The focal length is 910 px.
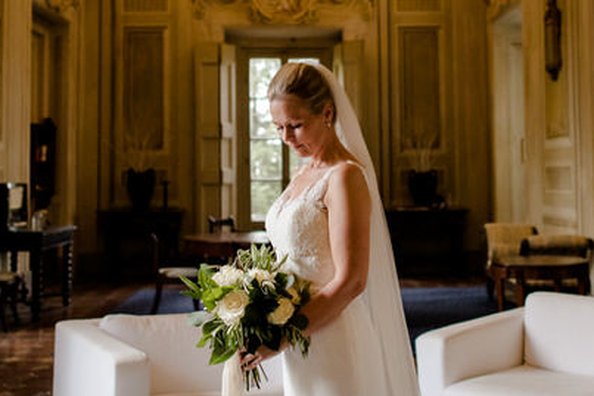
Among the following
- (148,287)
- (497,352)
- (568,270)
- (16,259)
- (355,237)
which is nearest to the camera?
(355,237)

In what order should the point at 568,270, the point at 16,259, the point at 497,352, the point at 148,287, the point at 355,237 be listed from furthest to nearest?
the point at 148,287 → the point at 16,259 → the point at 568,270 → the point at 497,352 → the point at 355,237

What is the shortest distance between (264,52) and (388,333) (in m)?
9.76

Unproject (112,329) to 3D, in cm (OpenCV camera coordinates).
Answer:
(-83, 58, 418)

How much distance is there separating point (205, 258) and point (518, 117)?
486cm

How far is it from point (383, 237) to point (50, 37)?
897cm

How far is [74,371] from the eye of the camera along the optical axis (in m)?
4.06

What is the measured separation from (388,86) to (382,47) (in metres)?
0.51

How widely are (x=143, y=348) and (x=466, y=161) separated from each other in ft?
27.0

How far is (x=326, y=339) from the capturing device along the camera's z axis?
2.49m

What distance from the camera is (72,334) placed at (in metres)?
4.10

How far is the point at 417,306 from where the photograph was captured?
877cm

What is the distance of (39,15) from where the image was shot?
10391mm

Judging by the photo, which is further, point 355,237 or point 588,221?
point 588,221

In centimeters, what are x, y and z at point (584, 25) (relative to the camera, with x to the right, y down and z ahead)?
(243, -146, 754)

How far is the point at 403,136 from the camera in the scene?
11772 mm

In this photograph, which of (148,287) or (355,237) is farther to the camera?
(148,287)

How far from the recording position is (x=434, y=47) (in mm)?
11839

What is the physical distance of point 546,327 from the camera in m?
4.32

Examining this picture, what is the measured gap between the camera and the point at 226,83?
1159 cm

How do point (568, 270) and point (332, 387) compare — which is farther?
point (568, 270)

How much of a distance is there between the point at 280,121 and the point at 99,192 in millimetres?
9565

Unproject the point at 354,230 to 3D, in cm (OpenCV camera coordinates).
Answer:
(15, 8, 240)
